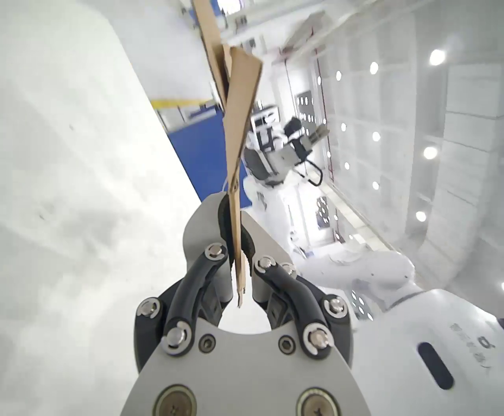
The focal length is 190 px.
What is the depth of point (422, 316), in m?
0.312
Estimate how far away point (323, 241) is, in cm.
983.1
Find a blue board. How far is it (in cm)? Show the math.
Pixel: (198, 143)
Endpoints: (194, 123), (223, 184)
Size in the image = √((223 − 194)² + (184 − 123)²) = 68 px
True size ≈ 37.6 cm
Depth = focal length × true size / size in the image = 190 × 37.6 / 68 = 105.1 cm
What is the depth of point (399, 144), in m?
6.588
